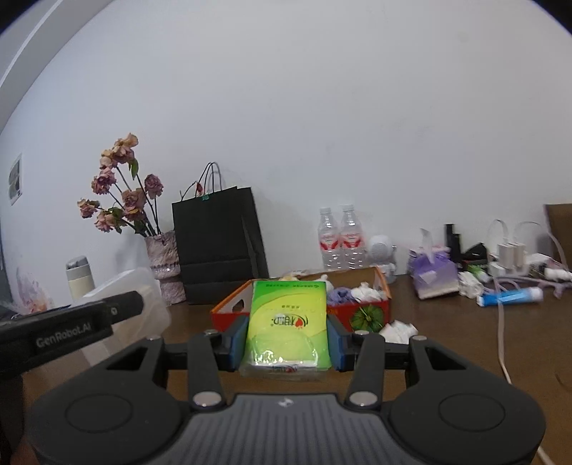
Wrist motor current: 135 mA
Question: Guess how far the green tissue pack near column 288, row 322 is from the lens. A rough figure will do.
Answer: 133 mm

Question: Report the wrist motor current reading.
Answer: The wrist motor current is 135 mA.

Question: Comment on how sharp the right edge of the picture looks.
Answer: Blurry, with smeared details.

Question: Report the depth value at the surface at column 513, row 301. A rough figure will do.
Answer: 384 mm

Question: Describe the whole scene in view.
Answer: A black gripper holds a bright green packet above a brown table. Behind it are a red-sided box of assorted items, a black paper bag, a vase of flowers and two clear bottles. More small items and white cables sit on the right, in front of a plain pale wall.

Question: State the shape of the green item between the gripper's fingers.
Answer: It is roughly rectangular with rounded corners.

